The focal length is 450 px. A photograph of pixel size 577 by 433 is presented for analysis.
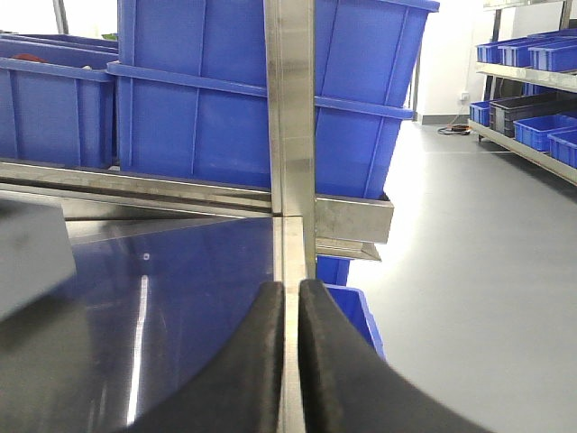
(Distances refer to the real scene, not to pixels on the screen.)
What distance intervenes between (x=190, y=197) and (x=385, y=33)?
0.389 meters

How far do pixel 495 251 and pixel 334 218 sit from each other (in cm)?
180.5

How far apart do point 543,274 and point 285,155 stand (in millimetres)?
1828

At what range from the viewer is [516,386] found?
1345 mm

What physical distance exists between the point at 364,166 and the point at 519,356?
1.134 m

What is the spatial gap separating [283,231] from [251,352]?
0.530 metres

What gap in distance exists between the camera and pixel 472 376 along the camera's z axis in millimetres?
1392

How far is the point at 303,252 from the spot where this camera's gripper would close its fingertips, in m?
0.434

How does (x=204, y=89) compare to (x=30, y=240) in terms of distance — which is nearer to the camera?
(x=30, y=240)

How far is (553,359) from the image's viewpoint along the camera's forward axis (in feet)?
4.818

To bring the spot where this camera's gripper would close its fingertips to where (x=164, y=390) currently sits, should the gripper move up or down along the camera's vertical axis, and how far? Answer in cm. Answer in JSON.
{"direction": "down", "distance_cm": 11.4}

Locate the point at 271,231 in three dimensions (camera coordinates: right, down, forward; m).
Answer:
(-0.021, 0.042, 0.612)

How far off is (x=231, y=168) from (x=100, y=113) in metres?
0.224

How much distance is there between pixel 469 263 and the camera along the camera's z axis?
2.119 meters

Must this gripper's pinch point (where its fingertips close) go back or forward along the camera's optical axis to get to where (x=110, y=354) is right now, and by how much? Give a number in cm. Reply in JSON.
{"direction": "forward", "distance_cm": 25.8}

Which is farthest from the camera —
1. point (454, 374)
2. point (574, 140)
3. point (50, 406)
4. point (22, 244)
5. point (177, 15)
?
point (574, 140)

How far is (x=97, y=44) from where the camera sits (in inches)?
45.54

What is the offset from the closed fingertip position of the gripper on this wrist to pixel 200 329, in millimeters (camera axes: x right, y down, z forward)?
(-79, 88, 289)

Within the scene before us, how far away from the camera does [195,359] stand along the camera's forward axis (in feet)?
1.218

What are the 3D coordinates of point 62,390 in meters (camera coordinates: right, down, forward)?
(-0.170, 0.144, 0.341)

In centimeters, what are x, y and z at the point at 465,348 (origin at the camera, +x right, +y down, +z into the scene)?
(60.7, 50.4, 152.5)

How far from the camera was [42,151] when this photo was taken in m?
0.737

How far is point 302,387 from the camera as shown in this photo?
115 millimetres

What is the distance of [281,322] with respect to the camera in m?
0.099

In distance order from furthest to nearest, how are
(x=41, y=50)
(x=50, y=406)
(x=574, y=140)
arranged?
(x=574, y=140), (x=41, y=50), (x=50, y=406)

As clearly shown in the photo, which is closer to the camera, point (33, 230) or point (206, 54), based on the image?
point (33, 230)

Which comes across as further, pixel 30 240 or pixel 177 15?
pixel 177 15
